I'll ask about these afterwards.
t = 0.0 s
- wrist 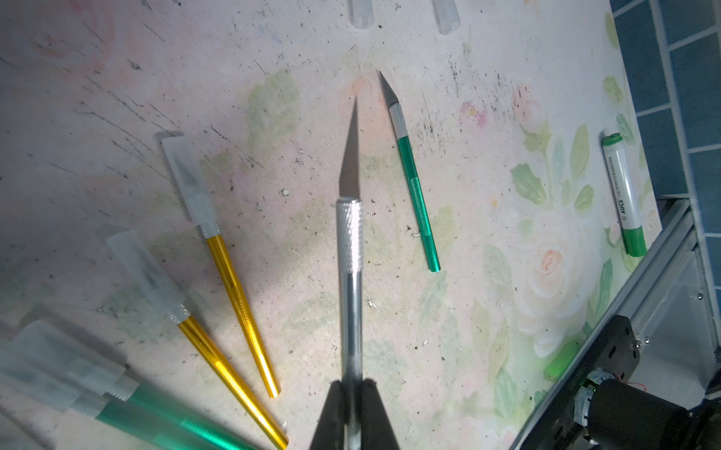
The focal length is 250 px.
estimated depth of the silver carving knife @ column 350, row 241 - 7.6 cm
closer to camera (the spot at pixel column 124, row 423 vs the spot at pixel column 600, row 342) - the spot at pixel column 124, row 423
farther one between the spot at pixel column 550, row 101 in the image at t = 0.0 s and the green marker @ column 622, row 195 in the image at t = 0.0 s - the green marker @ column 622, row 195 in the image at t = 0.0 s
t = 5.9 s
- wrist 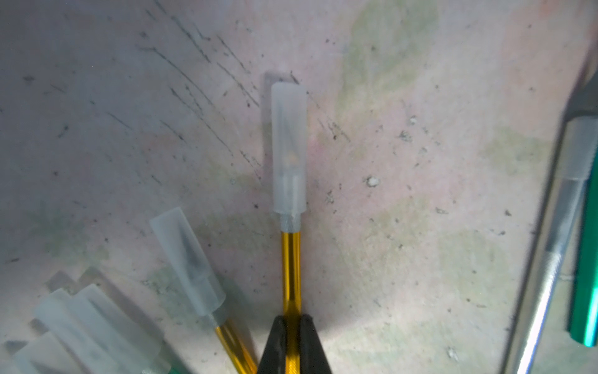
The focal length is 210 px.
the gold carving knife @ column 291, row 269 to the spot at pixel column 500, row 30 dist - 10.7 cm
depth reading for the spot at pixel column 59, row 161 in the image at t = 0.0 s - 10.9 cm
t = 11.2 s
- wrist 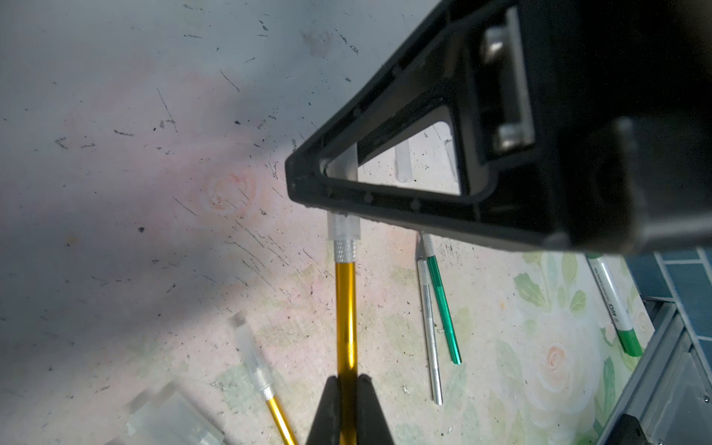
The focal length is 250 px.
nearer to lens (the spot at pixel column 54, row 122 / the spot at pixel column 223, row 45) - the spot at pixel column 54, row 122
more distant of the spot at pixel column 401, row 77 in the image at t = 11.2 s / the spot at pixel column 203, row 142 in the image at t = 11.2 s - the spot at pixel column 203, row 142 in the image at t = 11.2 s
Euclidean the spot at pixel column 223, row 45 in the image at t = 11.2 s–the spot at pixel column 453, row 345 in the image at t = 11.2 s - 29.0 cm
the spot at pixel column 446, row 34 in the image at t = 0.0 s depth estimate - 18.1 cm
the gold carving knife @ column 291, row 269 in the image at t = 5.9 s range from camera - 8.5 cm
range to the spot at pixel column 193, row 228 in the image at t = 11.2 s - 16.2 cm
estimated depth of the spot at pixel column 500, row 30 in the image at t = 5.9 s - 7.0 cm
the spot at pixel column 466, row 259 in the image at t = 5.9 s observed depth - 8.8 cm
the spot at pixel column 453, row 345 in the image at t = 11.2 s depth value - 22.0 cm
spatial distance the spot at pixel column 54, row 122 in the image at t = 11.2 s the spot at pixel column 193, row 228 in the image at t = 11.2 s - 9.0 cm
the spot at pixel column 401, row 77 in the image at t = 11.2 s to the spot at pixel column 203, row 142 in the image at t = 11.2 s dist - 15.3 cm
